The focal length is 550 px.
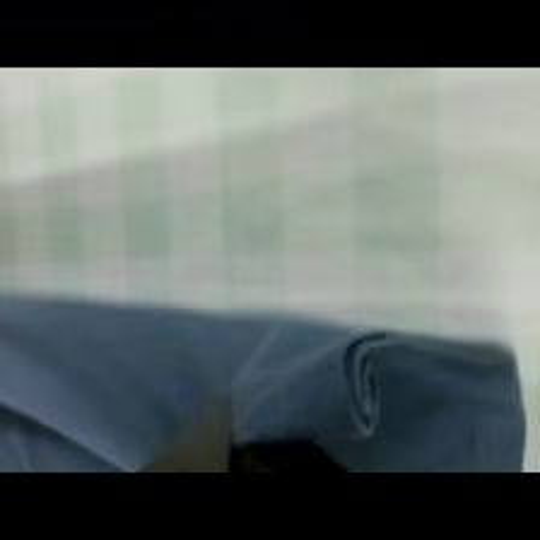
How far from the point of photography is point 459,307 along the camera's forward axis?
0.238 metres

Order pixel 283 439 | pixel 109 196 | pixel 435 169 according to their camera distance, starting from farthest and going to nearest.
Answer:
pixel 109 196 → pixel 435 169 → pixel 283 439

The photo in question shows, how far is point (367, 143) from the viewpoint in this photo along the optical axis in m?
0.253

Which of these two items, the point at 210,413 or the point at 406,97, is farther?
the point at 406,97

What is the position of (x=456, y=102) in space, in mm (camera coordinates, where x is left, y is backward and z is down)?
(-92, -229, -82)

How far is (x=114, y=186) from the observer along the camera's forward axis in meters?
0.351

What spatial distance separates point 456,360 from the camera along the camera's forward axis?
0.800ft

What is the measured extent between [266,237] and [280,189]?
26mm

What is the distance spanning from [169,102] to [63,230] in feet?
0.410

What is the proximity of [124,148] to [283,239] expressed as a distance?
0.127m

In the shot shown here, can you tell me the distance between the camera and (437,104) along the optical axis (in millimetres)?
234

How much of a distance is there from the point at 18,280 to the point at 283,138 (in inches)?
9.89

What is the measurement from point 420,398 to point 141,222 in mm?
192

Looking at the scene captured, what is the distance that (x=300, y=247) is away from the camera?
0.280 metres

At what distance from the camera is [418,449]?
0.257 metres

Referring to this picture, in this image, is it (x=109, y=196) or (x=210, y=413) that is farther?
(x=109, y=196)

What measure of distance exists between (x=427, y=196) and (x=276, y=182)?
7.8 cm

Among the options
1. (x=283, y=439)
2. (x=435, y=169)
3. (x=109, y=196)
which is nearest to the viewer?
(x=283, y=439)

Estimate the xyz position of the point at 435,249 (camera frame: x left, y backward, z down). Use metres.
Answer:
(-0.087, -0.241, -0.022)

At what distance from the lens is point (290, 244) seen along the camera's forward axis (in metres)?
0.283

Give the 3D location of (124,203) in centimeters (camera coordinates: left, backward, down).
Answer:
(6.9, -34.8, -6.1)

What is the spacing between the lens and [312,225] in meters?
0.274

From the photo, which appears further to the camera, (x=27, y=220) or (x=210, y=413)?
(x=27, y=220)
